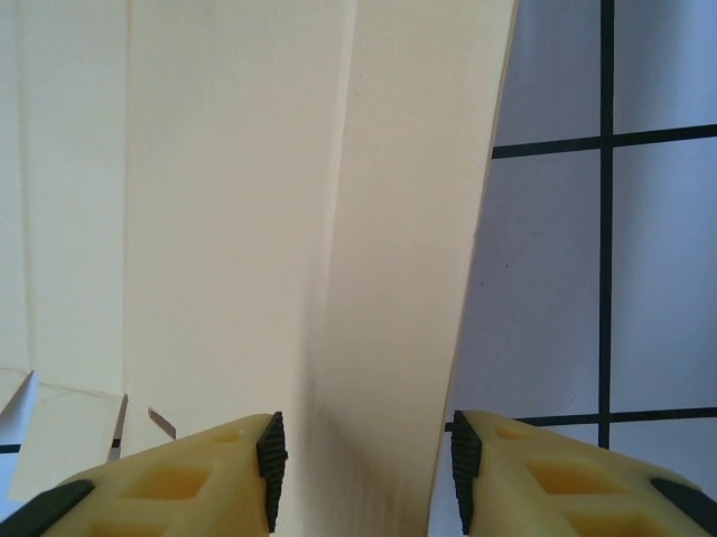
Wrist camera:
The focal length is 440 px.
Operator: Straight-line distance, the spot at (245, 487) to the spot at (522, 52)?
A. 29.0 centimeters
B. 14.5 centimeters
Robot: B
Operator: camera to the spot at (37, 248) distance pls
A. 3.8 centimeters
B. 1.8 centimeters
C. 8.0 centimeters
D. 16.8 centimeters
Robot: D
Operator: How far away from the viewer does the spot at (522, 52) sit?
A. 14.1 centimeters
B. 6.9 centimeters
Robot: A
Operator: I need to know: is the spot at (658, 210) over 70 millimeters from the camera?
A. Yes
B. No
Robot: A
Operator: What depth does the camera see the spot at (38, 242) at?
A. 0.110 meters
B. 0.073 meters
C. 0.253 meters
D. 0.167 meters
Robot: D
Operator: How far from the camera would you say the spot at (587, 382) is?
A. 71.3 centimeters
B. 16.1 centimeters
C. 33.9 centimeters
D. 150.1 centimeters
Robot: B
